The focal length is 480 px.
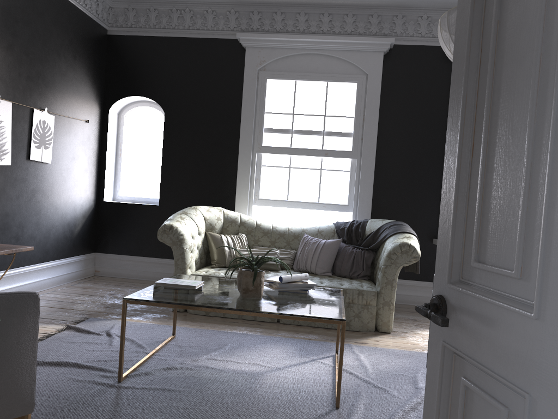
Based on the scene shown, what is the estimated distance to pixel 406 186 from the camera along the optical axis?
6.50m

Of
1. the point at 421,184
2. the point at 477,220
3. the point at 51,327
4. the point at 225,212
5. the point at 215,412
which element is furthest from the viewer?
the point at 421,184

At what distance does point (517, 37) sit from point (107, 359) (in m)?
3.36

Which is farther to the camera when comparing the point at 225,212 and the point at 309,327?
the point at 225,212

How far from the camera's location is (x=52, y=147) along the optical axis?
5799 millimetres

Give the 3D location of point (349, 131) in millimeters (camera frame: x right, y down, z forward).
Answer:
(939, -1178, 6479)

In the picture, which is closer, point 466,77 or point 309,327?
point 466,77

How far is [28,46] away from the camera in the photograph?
5.22 metres

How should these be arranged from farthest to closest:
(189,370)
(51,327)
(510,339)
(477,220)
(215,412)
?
(51,327), (189,370), (215,412), (477,220), (510,339)

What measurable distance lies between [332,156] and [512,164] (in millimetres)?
5392

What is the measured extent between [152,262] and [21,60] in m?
3.06

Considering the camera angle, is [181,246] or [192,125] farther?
[192,125]

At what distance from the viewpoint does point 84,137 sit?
21.3ft

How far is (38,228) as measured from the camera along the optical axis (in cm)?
565

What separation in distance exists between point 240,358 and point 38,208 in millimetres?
3305

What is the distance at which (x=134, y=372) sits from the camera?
3345 mm

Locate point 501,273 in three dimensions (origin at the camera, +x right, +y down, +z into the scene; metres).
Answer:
(0.53, 0.13, 1.14)

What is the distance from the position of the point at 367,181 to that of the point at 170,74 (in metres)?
3.14

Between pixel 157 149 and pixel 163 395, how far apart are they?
485 cm

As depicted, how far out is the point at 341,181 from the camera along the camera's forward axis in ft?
21.5

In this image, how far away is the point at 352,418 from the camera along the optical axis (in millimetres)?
2844

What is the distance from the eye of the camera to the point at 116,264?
6.98m

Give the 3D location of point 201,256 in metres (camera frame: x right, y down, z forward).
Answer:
(-0.90, 0.43, 5.67)
